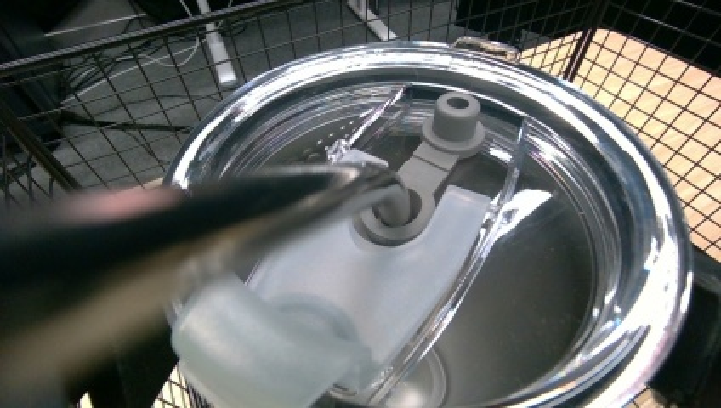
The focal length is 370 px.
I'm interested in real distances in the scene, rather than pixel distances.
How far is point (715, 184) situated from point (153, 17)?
6.861 ft

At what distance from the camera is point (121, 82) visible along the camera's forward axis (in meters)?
1.535

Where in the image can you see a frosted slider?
(391, 272)

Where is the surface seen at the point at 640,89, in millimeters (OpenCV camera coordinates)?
(313, -127, 406)

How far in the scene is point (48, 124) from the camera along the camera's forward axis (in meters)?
1.222

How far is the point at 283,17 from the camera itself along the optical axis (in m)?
1.890

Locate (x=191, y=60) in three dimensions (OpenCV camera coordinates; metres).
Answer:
(-0.749, -0.640, 1.638)

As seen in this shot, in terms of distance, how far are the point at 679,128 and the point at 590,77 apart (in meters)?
0.107

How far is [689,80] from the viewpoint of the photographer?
413mm

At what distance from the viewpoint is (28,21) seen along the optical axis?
1471 mm

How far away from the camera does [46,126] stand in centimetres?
121.9

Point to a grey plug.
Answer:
[458,119]

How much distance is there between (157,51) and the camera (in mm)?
1699

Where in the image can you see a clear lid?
(587, 170)

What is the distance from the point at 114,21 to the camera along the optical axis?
1707 mm
